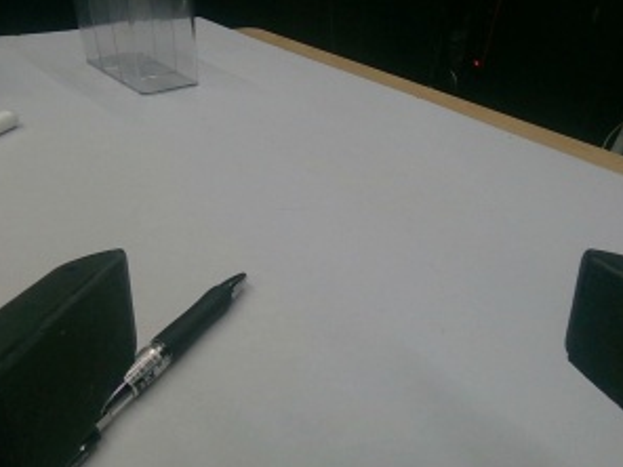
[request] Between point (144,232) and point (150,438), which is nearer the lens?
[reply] point (150,438)
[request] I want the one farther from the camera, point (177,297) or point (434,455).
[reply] point (177,297)
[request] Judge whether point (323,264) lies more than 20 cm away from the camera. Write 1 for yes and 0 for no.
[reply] 1
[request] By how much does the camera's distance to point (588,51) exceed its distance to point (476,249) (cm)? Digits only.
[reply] 129.1
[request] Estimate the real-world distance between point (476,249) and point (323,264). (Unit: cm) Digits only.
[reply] 9.0
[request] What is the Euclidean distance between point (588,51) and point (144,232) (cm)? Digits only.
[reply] 176.6
